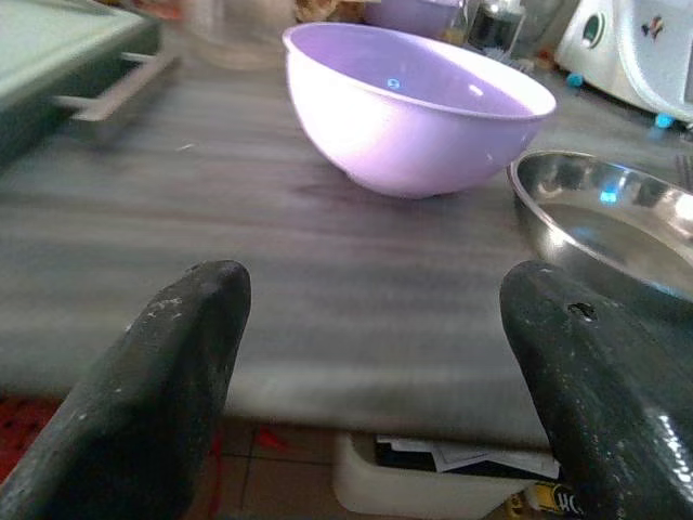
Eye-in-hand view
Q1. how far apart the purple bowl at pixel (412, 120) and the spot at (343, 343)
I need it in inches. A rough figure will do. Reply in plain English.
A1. 4 inches

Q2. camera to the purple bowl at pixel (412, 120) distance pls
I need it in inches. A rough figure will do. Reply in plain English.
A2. About 7 inches.

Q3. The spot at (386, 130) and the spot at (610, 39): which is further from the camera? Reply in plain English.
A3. The more distant is the spot at (610, 39).

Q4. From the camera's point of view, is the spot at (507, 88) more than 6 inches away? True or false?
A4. true

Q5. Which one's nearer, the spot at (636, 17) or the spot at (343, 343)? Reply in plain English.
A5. The spot at (343, 343) is nearer.

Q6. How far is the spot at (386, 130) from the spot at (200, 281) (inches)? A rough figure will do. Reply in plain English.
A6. ~5 inches

